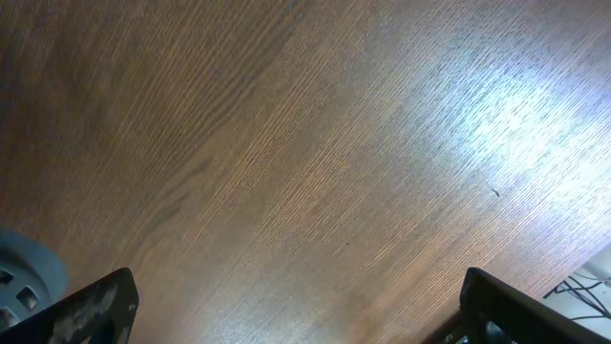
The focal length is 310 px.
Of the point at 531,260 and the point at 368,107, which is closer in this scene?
the point at 368,107

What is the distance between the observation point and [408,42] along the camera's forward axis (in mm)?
231

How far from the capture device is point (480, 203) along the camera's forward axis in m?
0.288

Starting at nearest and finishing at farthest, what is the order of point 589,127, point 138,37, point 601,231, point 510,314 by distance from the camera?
point 510,314 < point 138,37 < point 589,127 < point 601,231

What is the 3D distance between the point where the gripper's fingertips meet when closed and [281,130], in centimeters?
17.1

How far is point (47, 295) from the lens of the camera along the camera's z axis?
26.1 cm

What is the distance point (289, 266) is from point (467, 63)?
0.234 metres

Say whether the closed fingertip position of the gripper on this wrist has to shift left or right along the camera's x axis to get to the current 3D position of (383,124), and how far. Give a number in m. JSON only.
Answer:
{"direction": "right", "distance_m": 0.066}

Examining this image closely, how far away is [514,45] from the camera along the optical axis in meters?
0.235

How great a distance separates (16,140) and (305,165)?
0.231m

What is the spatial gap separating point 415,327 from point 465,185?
0.176 meters

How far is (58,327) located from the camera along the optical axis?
0.063 meters

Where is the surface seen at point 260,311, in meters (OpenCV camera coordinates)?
(-0.045, 0.148, 0.323)

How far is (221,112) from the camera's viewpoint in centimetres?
24.4

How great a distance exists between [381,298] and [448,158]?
162mm

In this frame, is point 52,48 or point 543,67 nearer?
point 52,48

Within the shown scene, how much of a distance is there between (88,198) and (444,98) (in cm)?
31.0

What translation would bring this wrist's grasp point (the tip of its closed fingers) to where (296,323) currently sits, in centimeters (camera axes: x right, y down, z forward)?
(-0.7, 13.0, 23.8)

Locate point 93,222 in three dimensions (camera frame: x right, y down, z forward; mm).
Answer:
(-187, 46, 274)

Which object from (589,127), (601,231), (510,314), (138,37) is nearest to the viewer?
(510,314)

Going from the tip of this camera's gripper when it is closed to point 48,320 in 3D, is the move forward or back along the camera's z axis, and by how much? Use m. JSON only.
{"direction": "back", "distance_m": 0.032}

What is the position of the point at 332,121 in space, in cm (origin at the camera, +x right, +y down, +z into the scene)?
(2.4, -4.0, 25.1)

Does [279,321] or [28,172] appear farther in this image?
[279,321]

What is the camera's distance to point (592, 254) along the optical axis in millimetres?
320

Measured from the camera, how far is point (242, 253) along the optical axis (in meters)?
0.294

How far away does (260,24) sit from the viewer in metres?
0.222

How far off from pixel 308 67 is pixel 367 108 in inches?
2.22
